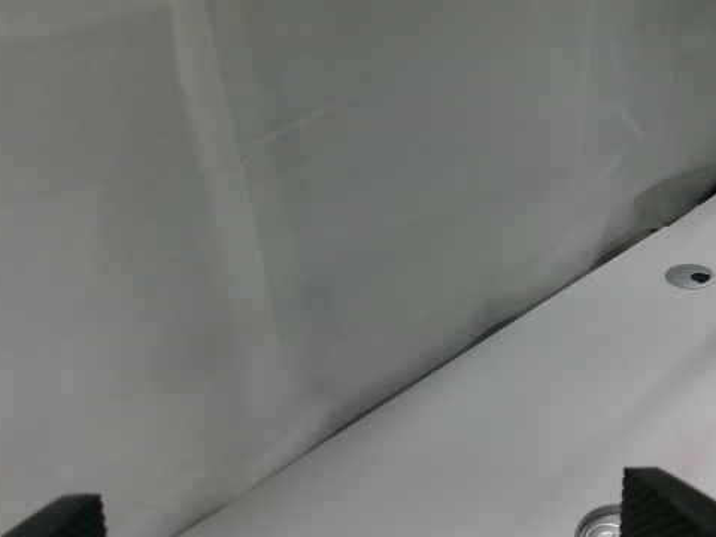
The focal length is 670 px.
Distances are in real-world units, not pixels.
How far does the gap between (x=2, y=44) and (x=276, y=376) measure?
0.32 meters

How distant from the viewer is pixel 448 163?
24.41 inches

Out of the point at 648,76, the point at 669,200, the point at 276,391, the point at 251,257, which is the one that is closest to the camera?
the point at 251,257

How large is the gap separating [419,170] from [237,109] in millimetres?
191

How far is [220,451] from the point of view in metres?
0.58

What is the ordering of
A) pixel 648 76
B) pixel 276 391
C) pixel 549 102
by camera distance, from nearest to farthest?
pixel 276 391
pixel 549 102
pixel 648 76

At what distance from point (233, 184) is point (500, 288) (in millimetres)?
361

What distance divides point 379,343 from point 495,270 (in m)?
0.16

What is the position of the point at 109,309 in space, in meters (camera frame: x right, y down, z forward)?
(-0.167, 0.028, 0.471)

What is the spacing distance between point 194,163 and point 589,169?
484 millimetres

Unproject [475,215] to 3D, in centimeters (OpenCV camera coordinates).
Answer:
(11.7, -5.3, 67.1)

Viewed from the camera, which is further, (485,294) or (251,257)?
(485,294)

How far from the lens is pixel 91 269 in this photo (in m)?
0.45

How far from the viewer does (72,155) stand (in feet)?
1.37

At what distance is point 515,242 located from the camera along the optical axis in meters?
0.73

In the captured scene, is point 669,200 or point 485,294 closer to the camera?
point 485,294

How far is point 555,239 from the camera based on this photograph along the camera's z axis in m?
0.77

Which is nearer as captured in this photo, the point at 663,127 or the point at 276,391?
the point at 276,391

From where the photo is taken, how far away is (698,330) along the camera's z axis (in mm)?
619

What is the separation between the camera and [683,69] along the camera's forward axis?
0.82 m

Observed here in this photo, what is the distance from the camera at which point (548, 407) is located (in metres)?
0.59

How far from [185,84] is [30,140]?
0.321 feet

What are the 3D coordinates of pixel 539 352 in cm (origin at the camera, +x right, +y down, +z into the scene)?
(17.7, 8.2, 64.8)
